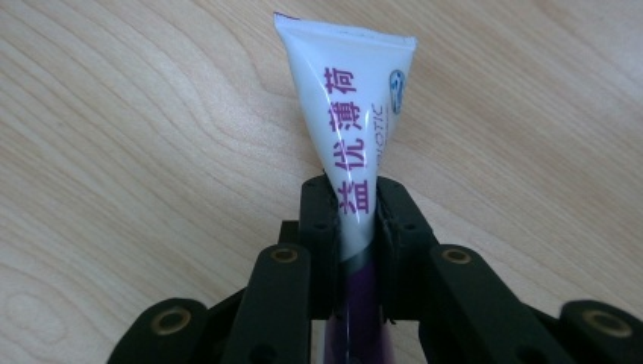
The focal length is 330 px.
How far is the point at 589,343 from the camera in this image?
0.051 m

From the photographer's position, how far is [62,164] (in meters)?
0.127

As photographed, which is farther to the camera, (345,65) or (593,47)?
(593,47)

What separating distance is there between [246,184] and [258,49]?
0.188 ft

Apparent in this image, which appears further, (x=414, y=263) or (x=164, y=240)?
(x=164, y=240)

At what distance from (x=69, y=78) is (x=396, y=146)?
0.136m

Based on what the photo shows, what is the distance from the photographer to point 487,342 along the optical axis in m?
0.048

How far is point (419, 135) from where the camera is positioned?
5.34 inches

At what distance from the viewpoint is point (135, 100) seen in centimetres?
13.2

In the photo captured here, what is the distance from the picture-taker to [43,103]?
13.0 centimetres

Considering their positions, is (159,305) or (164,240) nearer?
(159,305)

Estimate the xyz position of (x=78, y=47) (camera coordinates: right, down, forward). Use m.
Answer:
(-0.100, -0.055, 0.135)

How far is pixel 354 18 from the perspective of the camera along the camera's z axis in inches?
5.59

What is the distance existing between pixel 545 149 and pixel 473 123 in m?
0.032

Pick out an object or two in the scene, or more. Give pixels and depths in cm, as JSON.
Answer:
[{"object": "wooden table", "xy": [135, 129], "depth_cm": 13.0}, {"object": "white tube", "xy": [357, 143], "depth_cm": 8.0}]

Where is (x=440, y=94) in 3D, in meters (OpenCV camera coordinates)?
(0.050, -0.037, 0.139)

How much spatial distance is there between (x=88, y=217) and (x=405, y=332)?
121mm

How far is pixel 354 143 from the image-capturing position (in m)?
0.080
